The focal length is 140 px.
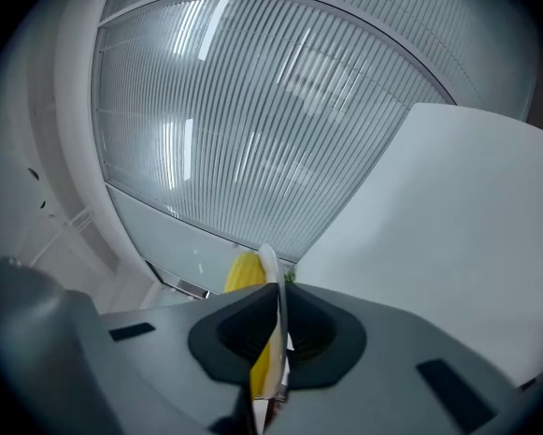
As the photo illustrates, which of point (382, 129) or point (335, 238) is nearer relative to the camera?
point (382, 129)

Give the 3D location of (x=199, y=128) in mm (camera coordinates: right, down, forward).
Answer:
(-291, -353, 476)

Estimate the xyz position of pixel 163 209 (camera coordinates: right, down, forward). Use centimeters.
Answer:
(-71.4, -5.2, 80.4)

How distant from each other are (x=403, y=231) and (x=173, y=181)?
37.49 inches

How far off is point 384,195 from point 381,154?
18.1cm

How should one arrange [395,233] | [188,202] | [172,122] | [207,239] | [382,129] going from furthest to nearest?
[207,239] → [188,202] → [172,122] → [382,129] → [395,233]

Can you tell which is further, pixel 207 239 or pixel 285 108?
pixel 207 239

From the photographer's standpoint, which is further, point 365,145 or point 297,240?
point 297,240

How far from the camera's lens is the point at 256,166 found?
1.790 ft

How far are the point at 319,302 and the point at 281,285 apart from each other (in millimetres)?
37

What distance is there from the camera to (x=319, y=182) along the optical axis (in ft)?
1.79

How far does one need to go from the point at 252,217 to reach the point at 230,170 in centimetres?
25.8

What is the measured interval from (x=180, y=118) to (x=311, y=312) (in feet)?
2.36

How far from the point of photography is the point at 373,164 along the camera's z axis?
1.445 ft

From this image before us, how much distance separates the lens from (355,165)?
0.47 meters

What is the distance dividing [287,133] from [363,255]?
0.47 meters

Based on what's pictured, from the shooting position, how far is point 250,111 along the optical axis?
419 mm

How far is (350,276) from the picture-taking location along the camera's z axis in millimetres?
384

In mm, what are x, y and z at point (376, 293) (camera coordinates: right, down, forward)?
(253, 187, 271)

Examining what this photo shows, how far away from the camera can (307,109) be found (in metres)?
0.39

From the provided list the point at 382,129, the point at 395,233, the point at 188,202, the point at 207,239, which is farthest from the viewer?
the point at 207,239

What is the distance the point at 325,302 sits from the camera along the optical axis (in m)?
0.07

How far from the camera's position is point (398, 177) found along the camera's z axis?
31.4 cm
